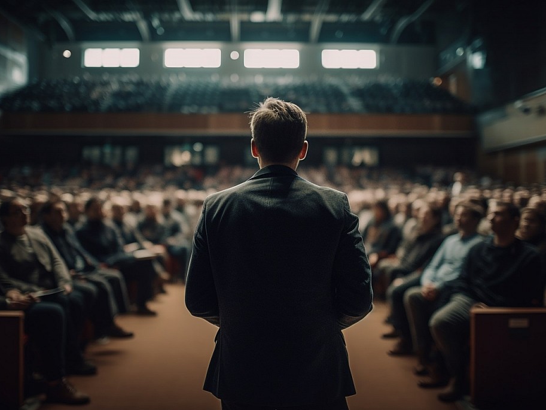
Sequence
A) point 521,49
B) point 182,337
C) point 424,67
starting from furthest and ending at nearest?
point 424,67, point 521,49, point 182,337

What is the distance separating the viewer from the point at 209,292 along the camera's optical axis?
1.05 m

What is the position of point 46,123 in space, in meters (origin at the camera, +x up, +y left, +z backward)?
(2.28, 6.34, -12.22)

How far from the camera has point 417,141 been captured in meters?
14.0

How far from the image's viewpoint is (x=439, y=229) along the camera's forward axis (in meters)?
3.62

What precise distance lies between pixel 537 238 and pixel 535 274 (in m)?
0.64

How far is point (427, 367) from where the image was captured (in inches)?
113

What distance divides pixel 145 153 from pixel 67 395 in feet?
40.4

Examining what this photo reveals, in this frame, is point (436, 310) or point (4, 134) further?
point (4, 134)

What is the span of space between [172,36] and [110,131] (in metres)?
6.34

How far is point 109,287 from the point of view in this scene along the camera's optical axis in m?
3.51

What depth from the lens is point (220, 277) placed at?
999 mm

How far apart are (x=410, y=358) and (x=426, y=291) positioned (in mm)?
664

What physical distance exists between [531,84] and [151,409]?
445 inches

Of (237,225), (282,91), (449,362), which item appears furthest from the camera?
(282,91)

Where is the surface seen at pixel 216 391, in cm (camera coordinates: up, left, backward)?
(-43, 13, -102)

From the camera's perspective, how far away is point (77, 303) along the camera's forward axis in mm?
3035

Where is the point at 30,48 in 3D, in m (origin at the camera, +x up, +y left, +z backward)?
(5.45, 8.48, -15.21)

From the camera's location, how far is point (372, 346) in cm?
346

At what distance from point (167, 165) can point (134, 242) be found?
916 centimetres

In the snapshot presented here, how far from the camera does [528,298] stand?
8.09ft

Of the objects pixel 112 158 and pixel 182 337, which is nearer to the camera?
pixel 182 337

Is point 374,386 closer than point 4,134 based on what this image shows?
Yes
